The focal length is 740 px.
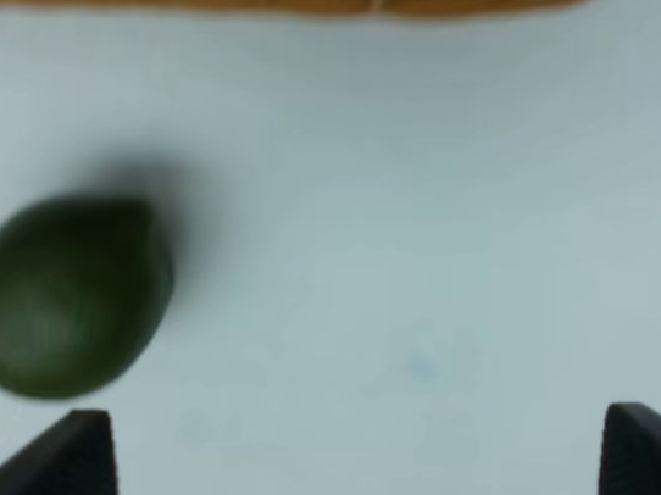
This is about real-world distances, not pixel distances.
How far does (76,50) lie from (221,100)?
4.8cm

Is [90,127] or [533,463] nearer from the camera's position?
[90,127]

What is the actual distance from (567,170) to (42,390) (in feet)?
0.571

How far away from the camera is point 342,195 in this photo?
25.0 cm

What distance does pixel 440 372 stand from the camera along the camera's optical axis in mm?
270

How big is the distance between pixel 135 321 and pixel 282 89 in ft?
0.284

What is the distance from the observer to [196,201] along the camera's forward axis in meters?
0.253

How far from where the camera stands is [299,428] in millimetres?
281

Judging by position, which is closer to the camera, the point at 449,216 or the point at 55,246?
the point at 55,246

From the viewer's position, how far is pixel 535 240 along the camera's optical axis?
252 mm

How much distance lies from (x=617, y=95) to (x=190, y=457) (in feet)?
0.658

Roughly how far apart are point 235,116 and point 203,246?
0.047 meters

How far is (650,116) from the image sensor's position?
0.778 ft

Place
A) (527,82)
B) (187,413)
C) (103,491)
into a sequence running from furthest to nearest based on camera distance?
(187,413) → (527,82) → (103,491)

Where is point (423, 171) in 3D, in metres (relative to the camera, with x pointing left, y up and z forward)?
(-0.031, 0.025, 0.246)

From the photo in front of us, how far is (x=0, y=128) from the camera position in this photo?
0.249 m

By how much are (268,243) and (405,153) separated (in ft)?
0.184

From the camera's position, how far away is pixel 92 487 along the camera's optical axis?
108 millimetres

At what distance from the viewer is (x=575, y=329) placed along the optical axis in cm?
26.2

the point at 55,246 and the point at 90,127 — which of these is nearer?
the point at 55,246

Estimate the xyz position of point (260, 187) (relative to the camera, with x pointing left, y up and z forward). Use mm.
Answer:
(24, 20, 251)

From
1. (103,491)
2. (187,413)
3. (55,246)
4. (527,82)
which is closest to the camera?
(103,491)

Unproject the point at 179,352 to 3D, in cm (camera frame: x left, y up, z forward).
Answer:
(5.5, -3.9, 27.2)
